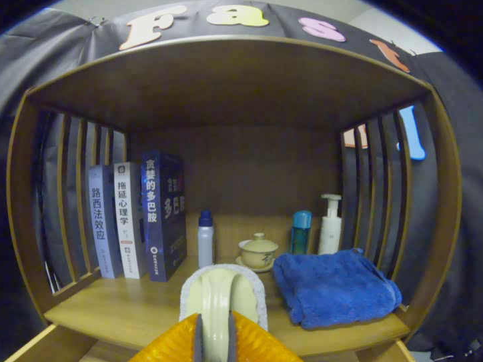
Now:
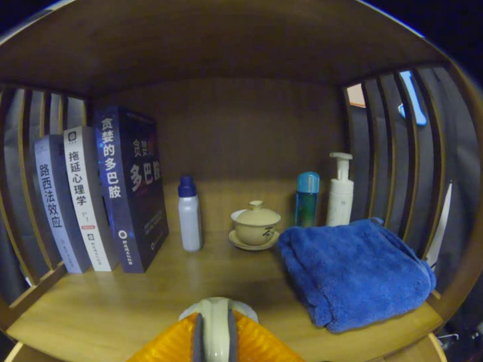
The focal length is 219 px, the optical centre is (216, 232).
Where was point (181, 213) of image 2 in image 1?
[199, 238]
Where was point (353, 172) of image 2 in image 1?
[343, 209]
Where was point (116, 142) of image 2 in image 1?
[156, 179]
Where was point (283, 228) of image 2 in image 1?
[279, 254]
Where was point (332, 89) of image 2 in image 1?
[331, 134]
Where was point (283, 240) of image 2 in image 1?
[276, 263]
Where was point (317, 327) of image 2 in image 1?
[294, 324]
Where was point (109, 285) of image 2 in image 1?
[136, 289]
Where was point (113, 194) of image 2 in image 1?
[150, 219]
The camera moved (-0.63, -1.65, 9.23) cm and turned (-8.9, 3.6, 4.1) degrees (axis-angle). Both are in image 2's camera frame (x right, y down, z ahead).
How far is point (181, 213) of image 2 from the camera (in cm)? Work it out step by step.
Same point in image 1: (199, 238)
Lens distortion: small
Without the rotation = (199, 238) rotated by (8.9, -3.6, -4.1) degrees = (184, 205)
Shift in y = 205 - 213 = -8 px, too small to triangulate
Depth by eye ≈ 32.6 cm
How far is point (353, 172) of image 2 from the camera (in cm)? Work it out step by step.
Same point in image 1: (343, 209)
Lens distortion: too large to triangulate
Depth by eye ≈ 34.9 cm
